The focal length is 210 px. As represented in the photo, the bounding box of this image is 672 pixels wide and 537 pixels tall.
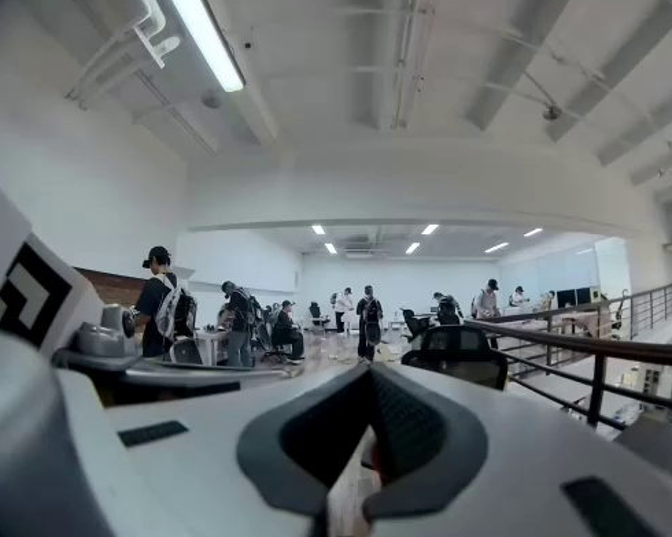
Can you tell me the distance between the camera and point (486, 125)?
77.50 inches

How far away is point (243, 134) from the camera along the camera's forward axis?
239.3cm

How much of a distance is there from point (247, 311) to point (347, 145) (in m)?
2.657

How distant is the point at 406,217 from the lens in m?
2.164

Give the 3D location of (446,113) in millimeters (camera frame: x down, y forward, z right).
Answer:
(-2037, 2044, 1367)

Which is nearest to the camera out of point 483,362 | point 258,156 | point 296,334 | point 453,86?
point 483,362

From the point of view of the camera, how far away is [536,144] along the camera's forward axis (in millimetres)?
2072

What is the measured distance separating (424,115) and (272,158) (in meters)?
2.033

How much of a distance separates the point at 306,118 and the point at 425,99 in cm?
147.7

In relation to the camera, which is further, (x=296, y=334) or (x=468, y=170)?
(x=296, y=334)

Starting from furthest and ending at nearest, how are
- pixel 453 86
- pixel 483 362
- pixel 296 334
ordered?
pixel 296 334 → pixel 453 86 → pixel 483 362

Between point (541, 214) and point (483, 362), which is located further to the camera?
point (541, 214)

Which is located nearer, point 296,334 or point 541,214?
point 541,214

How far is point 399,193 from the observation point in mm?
2203

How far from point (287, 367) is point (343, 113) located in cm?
406.8

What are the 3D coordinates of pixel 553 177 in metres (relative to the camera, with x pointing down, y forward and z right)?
(-1.414, 1.991, 3.310)

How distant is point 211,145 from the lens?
239.4 cm

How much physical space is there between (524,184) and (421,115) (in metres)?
1.743

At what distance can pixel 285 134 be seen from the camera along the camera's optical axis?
8.097 feet

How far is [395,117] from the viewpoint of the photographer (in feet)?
6.728

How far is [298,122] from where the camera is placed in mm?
2301

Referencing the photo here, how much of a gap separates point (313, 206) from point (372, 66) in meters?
1.553

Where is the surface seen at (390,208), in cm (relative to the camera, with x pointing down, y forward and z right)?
(-66.6, 219.4, 59.2)
